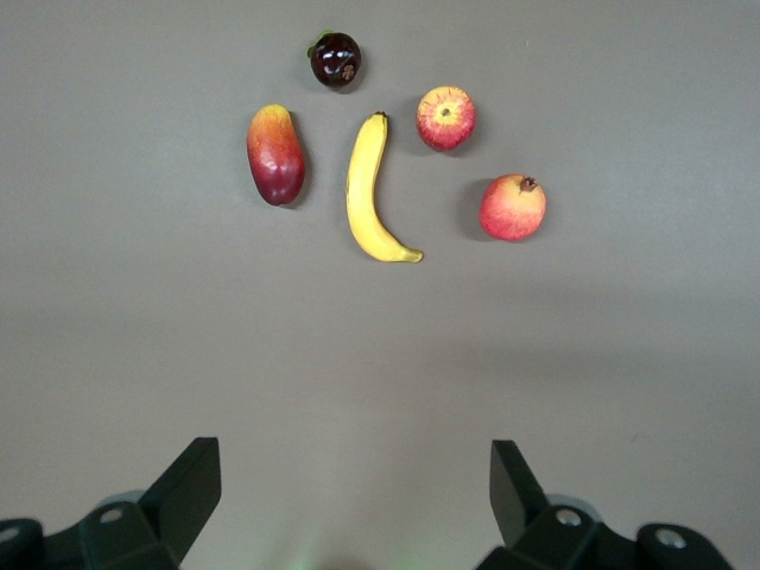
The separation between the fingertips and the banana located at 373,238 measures 0.436 metres.
